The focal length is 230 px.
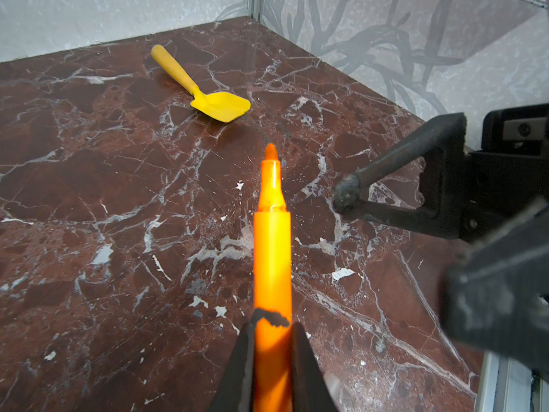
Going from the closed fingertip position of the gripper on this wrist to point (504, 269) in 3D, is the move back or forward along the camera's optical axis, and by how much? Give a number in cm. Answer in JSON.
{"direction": "back", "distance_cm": 5.1}

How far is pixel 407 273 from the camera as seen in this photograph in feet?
0.89

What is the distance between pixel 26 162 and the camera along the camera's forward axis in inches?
10.26

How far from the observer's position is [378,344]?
221mm

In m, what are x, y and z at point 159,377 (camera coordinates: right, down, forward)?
(-0.089, 0.124, 0.180)

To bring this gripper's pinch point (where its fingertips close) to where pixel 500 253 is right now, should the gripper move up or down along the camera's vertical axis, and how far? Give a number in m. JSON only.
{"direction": "up", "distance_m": 0.042}

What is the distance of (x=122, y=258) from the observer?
0.732ft

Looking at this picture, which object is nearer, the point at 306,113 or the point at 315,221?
the point at 315,221

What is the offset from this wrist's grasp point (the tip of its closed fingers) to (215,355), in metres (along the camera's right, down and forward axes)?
(-0.048, 0.066, 0.099)

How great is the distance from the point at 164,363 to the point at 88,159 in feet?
0.78

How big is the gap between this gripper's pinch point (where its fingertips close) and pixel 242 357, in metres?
0.03

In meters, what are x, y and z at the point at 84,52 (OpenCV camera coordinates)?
(-0.328, -0.249, 0.397)

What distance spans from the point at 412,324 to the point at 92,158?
403 mm

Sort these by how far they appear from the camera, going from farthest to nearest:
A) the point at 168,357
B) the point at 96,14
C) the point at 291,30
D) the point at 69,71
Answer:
the point at 291,30 → the point at 96,14 → the point at 69,71 → the point at 168,357

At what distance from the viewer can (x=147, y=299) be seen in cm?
20.7

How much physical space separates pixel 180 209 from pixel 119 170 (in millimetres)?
91

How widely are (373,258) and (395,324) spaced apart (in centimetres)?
6.7

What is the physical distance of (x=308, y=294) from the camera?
0.773 feet

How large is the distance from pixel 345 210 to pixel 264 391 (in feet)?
0.30

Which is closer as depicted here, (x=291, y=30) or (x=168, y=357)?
(x=168, y=357)

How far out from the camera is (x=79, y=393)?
167mm

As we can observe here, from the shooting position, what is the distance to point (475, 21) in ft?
1.37

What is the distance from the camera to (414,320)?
23.9 cm

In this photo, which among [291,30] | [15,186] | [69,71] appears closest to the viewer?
[15,186]

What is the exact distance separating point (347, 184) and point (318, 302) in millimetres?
147

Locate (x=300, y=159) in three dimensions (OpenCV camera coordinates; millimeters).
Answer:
(39, -65, 344)

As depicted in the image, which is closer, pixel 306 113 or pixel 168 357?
pixel 168 357
